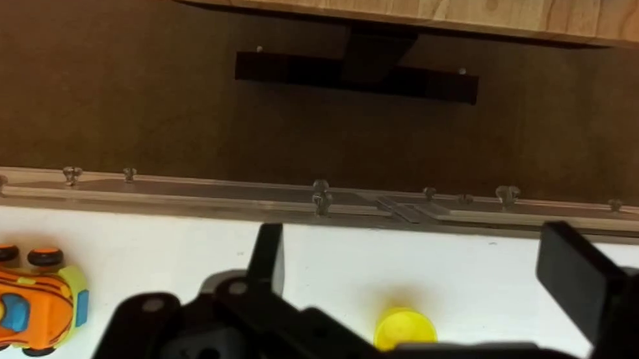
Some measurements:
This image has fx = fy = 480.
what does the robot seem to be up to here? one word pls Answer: Grasping
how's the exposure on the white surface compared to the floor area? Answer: White surface bright, floor dim
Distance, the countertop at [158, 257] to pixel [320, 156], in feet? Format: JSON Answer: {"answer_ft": 3.0}
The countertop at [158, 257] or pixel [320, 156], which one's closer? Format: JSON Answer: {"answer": "countertop at [158, 257]"}
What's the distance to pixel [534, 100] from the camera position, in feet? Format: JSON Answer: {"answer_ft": 4.4}
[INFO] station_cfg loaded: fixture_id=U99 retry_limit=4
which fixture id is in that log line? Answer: The fixture id is U99.
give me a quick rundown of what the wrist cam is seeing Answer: The camera looks down past black gripper fingers at a white surface with an orange toy car at the left and a round yellow object near the bottom. A clear strip with small fasteners runs along the surface's edge. Beyond it there's a brown floor, a dark metal base and the edge of a wooden top.
